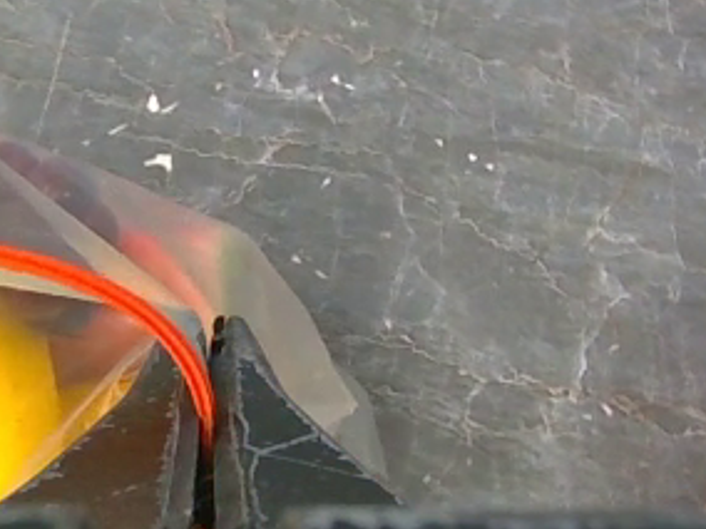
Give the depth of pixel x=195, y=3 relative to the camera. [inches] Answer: 15.2
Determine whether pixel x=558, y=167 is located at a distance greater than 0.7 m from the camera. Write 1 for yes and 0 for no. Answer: 0
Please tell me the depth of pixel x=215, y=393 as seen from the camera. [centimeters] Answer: 11.2
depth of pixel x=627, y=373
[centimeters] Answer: 35.3
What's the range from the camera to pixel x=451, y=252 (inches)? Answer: 14.3
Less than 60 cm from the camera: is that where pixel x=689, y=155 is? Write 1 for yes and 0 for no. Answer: 1
